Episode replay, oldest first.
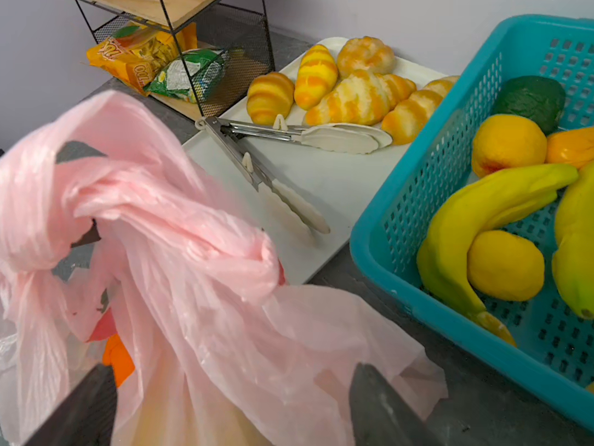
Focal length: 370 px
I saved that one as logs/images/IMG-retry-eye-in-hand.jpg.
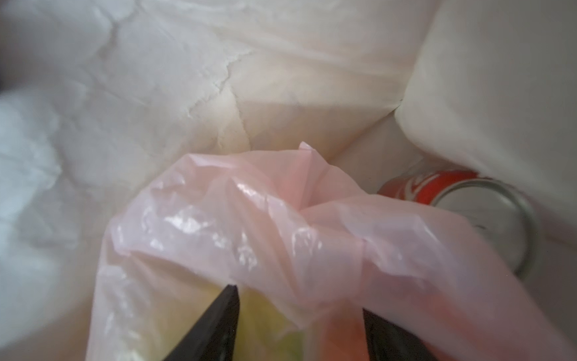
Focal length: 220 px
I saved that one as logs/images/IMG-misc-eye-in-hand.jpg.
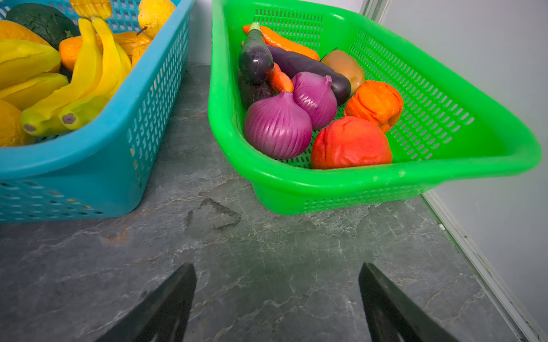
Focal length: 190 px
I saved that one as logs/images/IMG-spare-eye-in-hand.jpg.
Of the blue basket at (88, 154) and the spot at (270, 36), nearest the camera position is the blue basket at (88, 154).
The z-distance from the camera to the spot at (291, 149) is 18.9 cm.
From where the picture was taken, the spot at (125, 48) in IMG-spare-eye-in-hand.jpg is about 25.1 cm away.
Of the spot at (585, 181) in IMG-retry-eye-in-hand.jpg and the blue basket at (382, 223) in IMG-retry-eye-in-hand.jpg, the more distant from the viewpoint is the spot at (585, 181) in IMG-retry-eye-in-hand.jpg.
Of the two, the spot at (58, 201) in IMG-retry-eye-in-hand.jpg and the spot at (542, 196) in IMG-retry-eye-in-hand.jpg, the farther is the spot at (542, 196) in IMG-retry-eye-in-hand.jpg.
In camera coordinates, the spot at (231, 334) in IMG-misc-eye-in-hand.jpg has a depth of 9.0 cm.
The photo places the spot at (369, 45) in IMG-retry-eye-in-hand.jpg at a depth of 52.9 cm.
